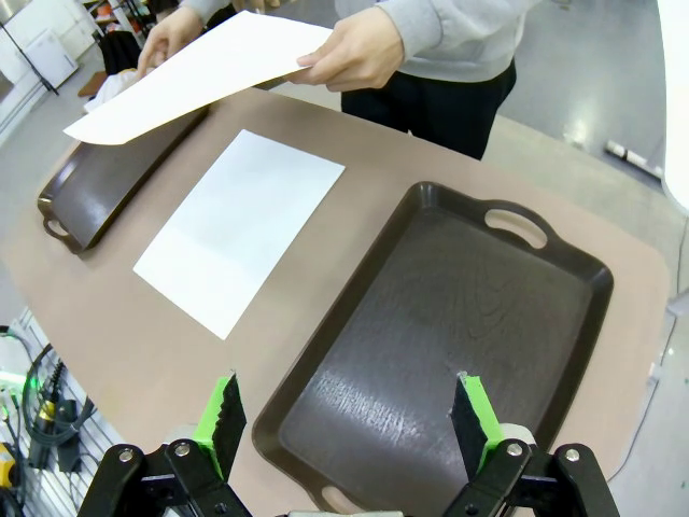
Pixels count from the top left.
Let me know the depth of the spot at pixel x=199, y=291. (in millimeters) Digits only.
507
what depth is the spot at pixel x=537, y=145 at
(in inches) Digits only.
62.0
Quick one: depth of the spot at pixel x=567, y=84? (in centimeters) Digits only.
171.9
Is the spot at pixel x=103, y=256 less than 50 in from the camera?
yes
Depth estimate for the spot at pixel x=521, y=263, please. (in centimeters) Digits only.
44.3
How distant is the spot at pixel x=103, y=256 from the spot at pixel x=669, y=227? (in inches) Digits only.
79.7
